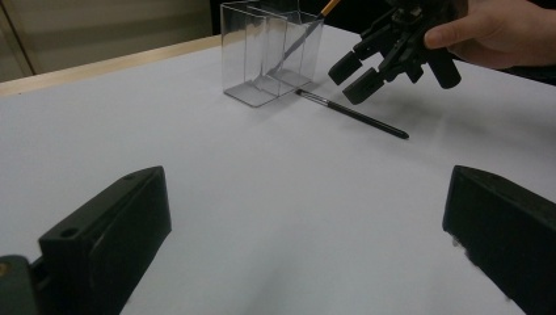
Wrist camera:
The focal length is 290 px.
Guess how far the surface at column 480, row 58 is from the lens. 30.4 centimeters
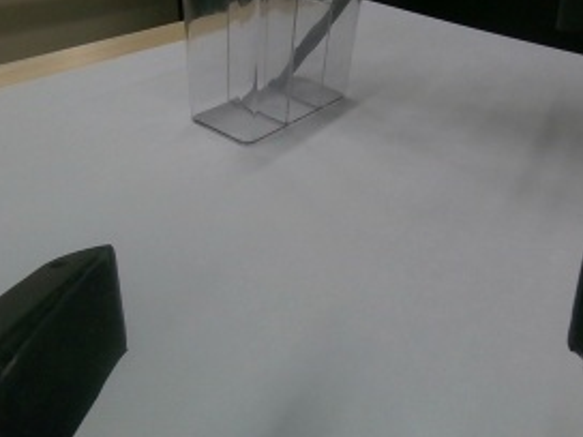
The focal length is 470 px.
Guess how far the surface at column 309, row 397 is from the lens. 17.7 centimeters
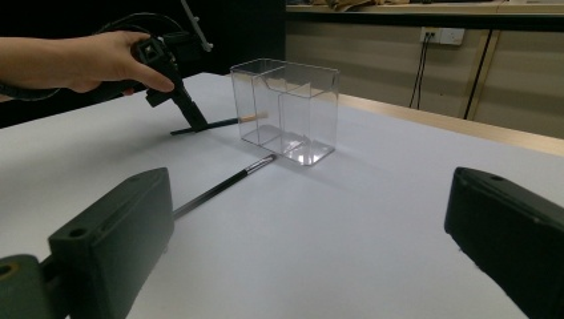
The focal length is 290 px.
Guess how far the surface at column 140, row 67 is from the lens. 34.4 centimeters
